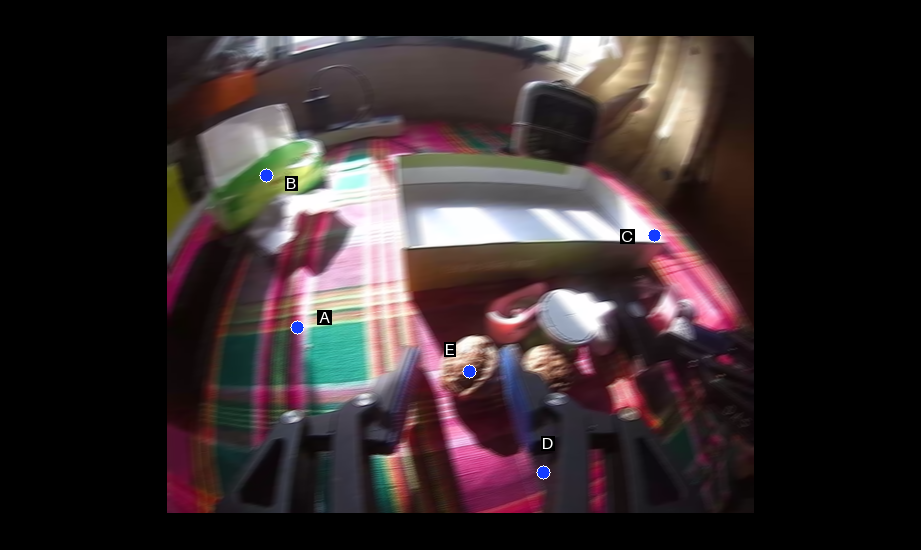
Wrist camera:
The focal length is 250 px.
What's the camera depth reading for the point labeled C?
192 mm
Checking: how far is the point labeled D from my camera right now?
88 mm
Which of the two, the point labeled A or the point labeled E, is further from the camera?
the point labeled A
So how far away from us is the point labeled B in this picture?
188 mm
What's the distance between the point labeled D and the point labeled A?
159 mm
